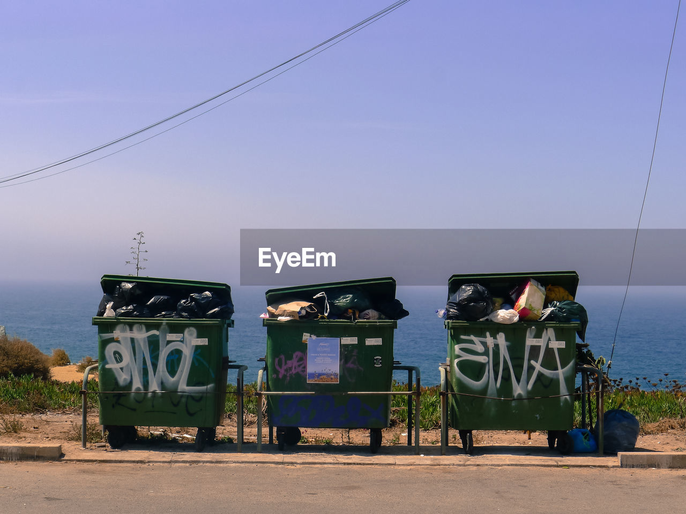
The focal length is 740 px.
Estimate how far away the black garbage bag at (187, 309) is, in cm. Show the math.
Endpoints: (175, 311), (202, 311)
Actual size ~ 28.7 cm
Size in the image = 202 - 175 = 27 px
Depth = focal length * actual size / size in the image = 740 * 28.7 / 27 = 786.6 cm
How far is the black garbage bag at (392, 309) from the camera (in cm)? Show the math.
Endpoints: (377, 310), (407, 310)
Actual size ~ 34.0 cm
Size in the image = 407 - 377 = 30 px
Depth = focal length * actual size / size in the image = 740 * 34.0 / 30 = 838.7 cm
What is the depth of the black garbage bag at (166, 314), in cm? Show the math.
Endpoints: (153, 314), (176, 314)
Actual size ~ 24.2 cm
Size in the image = 176 - 153 = 23 px
Depth = focal length * actual size / size in the image = 740 * 24.2 / 23 = 778.6 cm
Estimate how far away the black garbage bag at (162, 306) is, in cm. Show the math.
Endpoints: (145, 306), (176, 306)
Actual size ~ 34.0 cm
Size in the image = 176 - 145 = 31 px
Depth = focal length * actual size / size in the image = 740 * 34.0 / 31 = 811.6 cm
